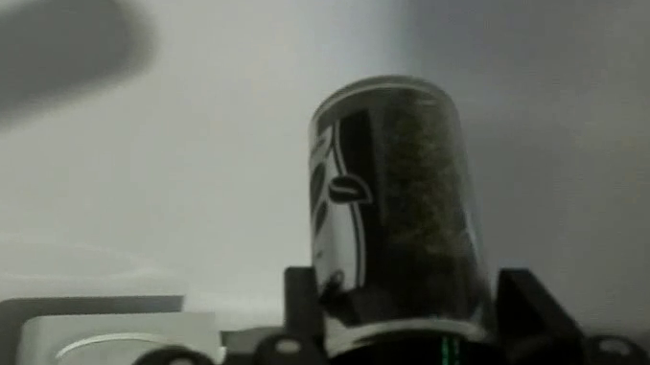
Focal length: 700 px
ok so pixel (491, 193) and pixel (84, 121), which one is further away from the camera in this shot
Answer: pixel (491, 193)
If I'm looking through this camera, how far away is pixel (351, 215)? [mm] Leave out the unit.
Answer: 169
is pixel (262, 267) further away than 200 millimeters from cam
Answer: yes
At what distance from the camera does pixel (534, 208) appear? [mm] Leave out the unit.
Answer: 401
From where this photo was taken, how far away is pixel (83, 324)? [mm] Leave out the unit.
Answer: 350
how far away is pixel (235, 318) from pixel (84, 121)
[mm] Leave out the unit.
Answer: 167
